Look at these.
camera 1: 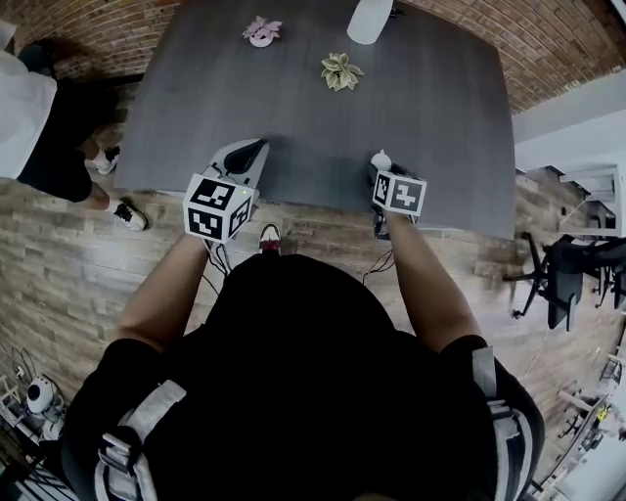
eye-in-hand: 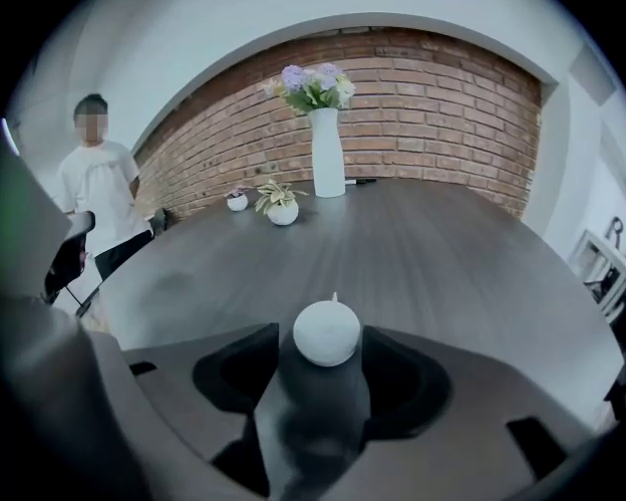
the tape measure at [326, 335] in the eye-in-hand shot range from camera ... 9 cm.
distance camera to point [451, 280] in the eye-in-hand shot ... 13 cm.
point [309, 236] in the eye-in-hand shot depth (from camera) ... 25 cm.
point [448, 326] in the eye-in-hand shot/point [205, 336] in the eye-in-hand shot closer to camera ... Point [448, 326] in the eye-in-hand shot.
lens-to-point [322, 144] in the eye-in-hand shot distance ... 35 cm.
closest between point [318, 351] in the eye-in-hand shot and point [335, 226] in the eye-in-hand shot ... Point [318, 351] in the eye-in-hand shot.
